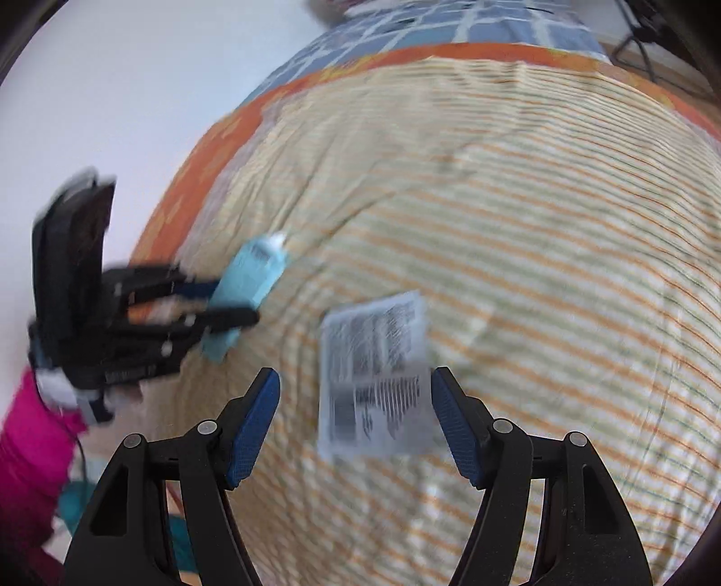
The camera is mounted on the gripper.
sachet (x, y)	column 376, row 374
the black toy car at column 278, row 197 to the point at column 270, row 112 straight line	Black toy car not found.
